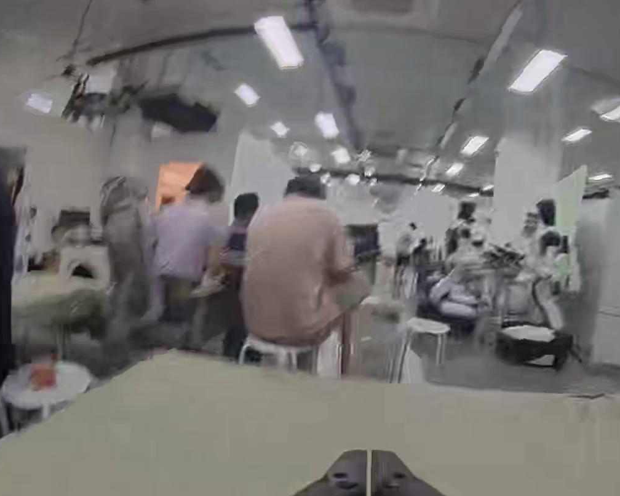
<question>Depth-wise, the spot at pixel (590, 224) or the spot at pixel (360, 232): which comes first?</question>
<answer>the spot at pixel (590, 224)</answer>
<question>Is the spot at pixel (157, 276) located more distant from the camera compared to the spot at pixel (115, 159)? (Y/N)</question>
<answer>N</answer>
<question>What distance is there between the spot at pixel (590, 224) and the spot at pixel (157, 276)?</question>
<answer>375 centimetres</answer>
